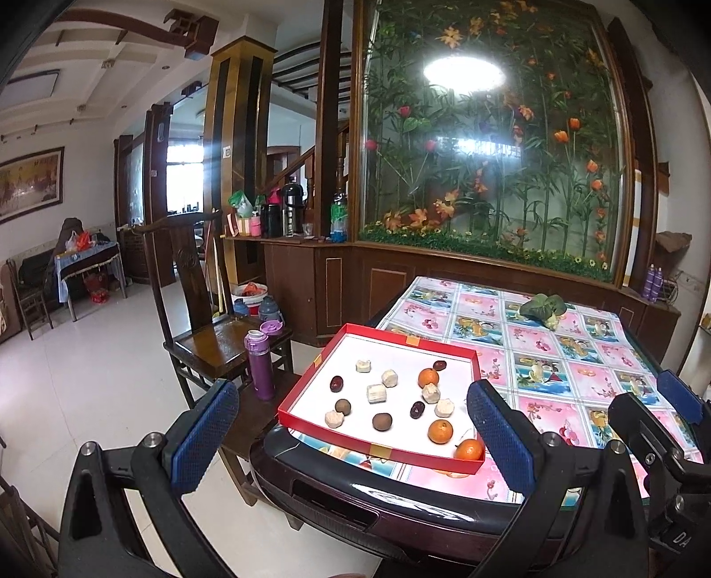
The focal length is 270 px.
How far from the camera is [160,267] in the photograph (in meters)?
3.01

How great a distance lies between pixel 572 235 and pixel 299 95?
177.87 inches

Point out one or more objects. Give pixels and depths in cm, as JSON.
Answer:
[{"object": "purple bottle", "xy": [259, 367], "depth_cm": 70.3}, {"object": "green leafy vegetable", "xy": [543, 307], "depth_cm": 62.4}, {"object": "desk", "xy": [573, 356], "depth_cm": 48.1}, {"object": "wooden chair", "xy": [209, 343], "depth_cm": 98.6}, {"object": "red tray", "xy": [329, 356], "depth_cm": 47.2}]

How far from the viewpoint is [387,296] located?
5.760ft

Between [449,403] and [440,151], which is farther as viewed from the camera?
[440,151]

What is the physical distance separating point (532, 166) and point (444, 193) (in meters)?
0.58

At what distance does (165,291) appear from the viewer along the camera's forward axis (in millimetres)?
2975

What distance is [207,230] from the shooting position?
204.4 cm

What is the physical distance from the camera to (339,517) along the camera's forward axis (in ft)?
0.75

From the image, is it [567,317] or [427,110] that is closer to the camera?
[567,317]

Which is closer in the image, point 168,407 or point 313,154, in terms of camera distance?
point 168,407

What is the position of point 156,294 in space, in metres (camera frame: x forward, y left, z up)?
(0.880, 0.774, 0.026)

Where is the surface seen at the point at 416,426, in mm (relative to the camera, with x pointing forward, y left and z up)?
(333, -85, -168)

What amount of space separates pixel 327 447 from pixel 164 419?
1.33 meters

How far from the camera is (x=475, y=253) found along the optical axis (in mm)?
1496

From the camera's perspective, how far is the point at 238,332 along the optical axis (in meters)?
1.10

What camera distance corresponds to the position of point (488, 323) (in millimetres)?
651

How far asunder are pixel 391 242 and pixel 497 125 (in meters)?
1.01
